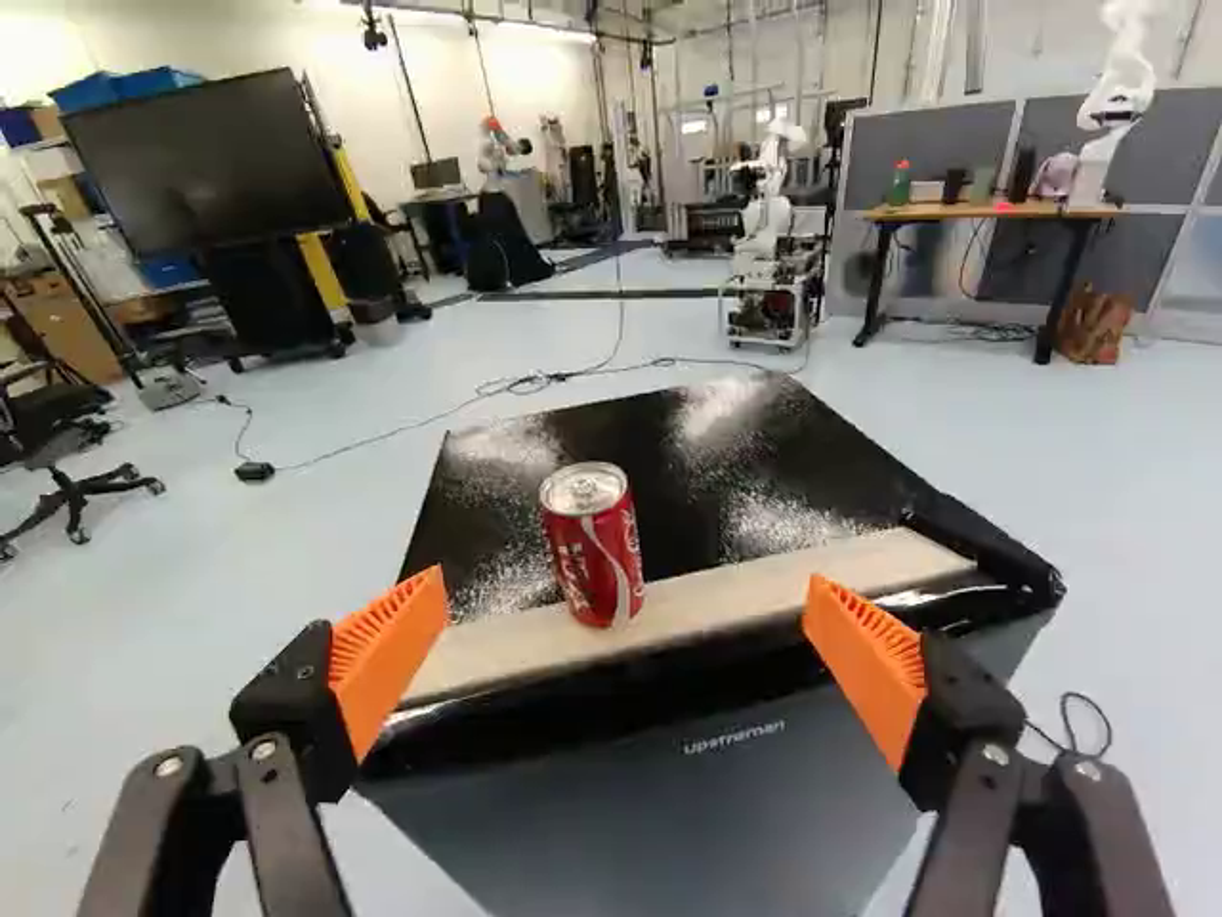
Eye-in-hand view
Measure the width of the red can from the image. Report lengths in centimeters. -> around 5.3 centimetres
What depth would a depth sensor at the camera report for the red can, in centimeters? -> around 27.1 centimetres
The length of the red can is what, in centimeters? -> around 11.4 centimetres
